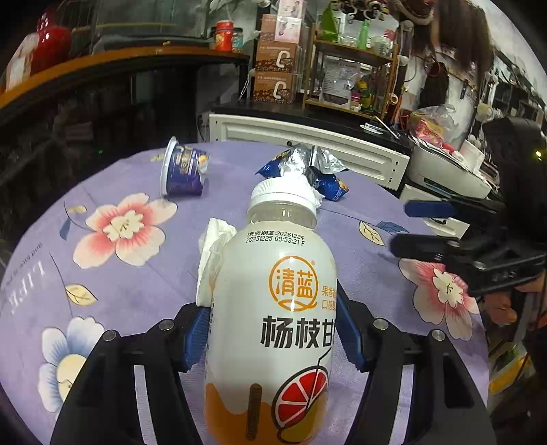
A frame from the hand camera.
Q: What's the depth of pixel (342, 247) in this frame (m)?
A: Approximately 0.247 meters.
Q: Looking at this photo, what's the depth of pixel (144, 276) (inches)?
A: Approximately 7.3 inches.
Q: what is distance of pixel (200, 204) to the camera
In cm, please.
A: Approximately 28.1 centimeters.
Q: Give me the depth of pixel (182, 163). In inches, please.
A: Approximately 9.8 inches.
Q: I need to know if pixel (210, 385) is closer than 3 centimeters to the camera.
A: No.
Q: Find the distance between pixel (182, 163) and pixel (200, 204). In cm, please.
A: Approximately 6.4 centimeters.
